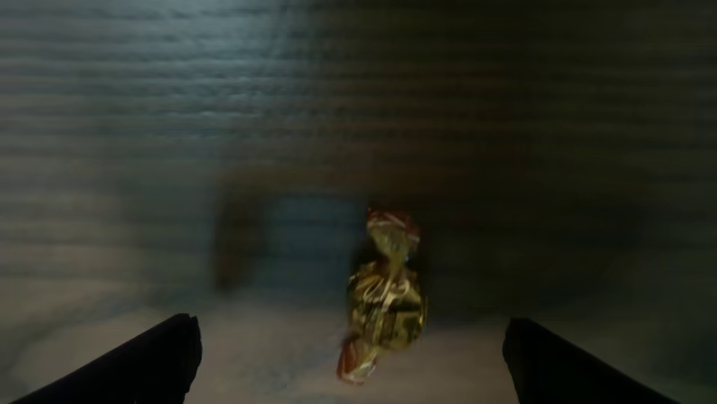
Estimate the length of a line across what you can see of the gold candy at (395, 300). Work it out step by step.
Actual span ≈ 2.0 cm
Opposite edges: (348, 294), (425, 304)
Span in pixels = √((425 − 348)² + (304 − 294)²) = 78 px
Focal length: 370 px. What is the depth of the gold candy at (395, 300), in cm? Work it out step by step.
Distance = focal length × actual span / span in pixels = 370 × 2.0 / 78 = 9.5 cm
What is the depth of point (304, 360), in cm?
11.8
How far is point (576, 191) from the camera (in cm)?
9.1
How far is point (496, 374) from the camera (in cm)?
12.0
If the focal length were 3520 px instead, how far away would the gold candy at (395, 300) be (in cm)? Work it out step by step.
Distance = focal length × actual span / span in pixels = 3520 × 2.0 / 78 = 90.3 cm
